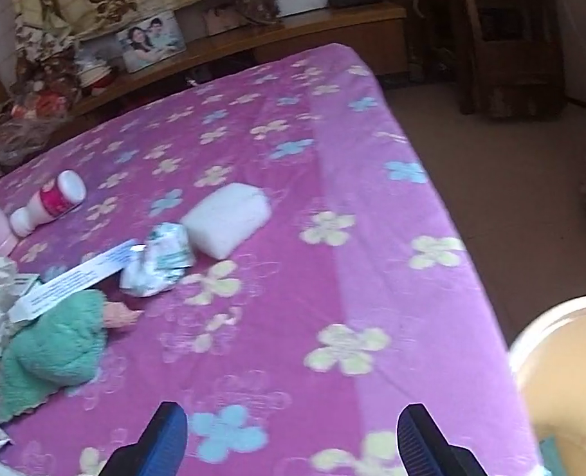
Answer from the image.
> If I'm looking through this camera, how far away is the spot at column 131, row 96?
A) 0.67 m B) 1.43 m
B)
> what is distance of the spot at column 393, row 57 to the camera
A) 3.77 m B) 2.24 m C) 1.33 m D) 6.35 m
C)
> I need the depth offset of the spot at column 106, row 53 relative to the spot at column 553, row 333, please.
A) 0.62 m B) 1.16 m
B)
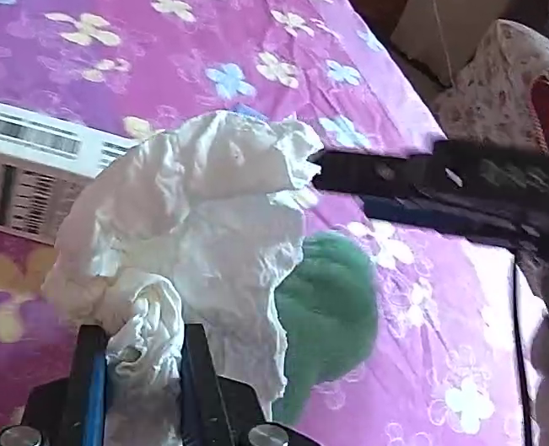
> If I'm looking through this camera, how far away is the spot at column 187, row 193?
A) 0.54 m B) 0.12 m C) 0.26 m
B)
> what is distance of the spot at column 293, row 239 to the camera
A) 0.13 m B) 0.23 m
A)
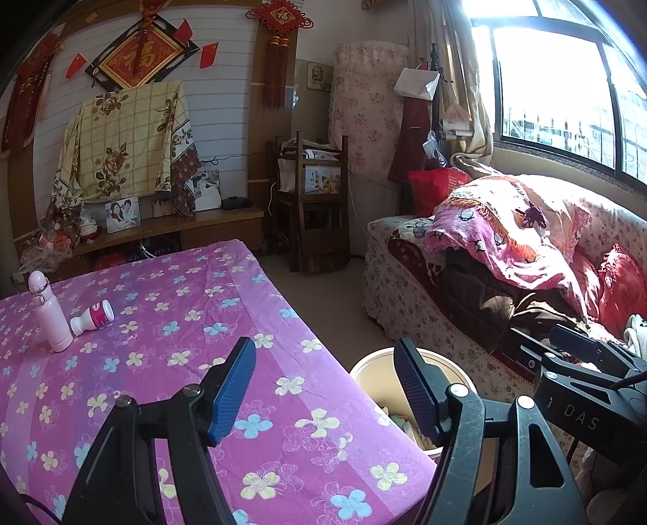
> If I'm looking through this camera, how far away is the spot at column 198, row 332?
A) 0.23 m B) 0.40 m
B)
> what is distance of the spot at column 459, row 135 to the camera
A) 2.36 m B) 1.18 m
B)
